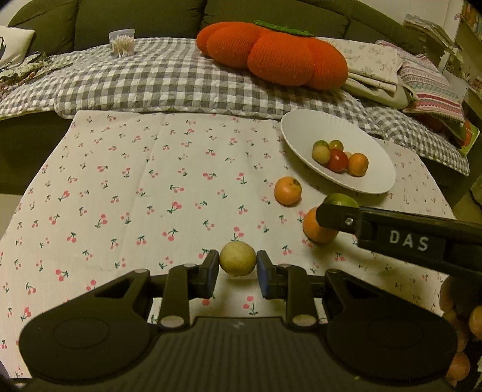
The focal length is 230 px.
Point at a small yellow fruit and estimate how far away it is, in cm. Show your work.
Position in the image: (236, 256)
Edges: (237, 241), (237, 276)
Size in pixels = 276 - 241 = 35 px
Real size ~ 2.5 cm
Depth = focal length * real size / size in pixels = 230 * 2.5 / 35 = 16.4 cm
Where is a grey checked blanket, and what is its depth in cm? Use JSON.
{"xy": [168, 75], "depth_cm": 36.0}
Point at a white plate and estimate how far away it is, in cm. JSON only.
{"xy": [303, 127], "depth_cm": 36.4}
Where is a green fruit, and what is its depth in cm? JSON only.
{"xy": [320, 153], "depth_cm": 31.0}
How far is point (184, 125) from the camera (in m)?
0.36
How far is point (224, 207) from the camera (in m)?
0.26
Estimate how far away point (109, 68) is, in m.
0.35
